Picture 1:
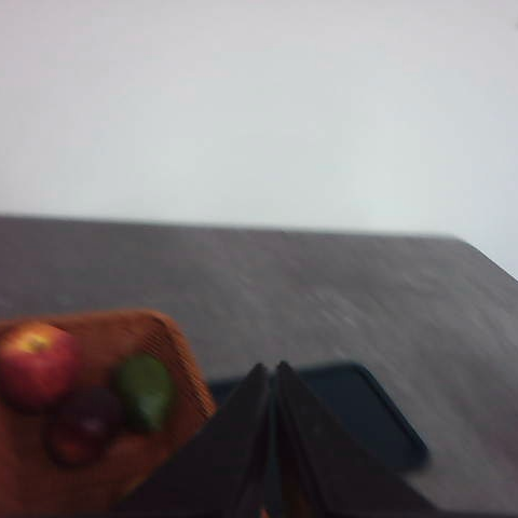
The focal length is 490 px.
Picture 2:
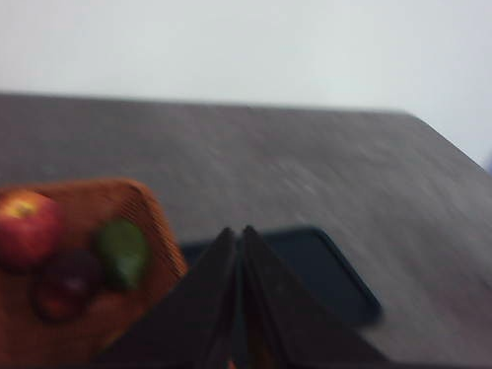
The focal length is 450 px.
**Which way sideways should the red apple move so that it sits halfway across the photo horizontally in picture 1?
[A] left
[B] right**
B

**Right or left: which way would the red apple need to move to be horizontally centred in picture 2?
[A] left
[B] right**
B

